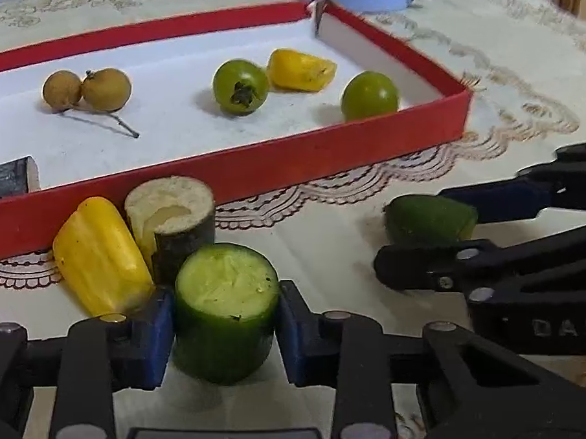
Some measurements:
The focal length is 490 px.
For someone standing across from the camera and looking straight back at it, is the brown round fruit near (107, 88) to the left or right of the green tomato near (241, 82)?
right
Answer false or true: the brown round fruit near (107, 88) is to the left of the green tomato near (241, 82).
true
